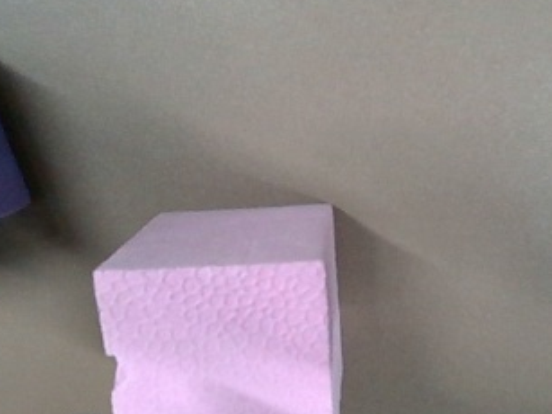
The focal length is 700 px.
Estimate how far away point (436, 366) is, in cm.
24.6
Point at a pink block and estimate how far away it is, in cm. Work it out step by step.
Pixel: (222, 297)
Edge pixels: (107, 350), (338, 337)
Size in the image = √((338 − 107)² + (350 − 337)²) = 231 px
True size ≈ 6.1 cm
Distance = focal length × true size / size in the image = 700 × 6.1 / 231 = 18.5 cm
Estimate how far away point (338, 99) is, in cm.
22.8
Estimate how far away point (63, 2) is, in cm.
22.5
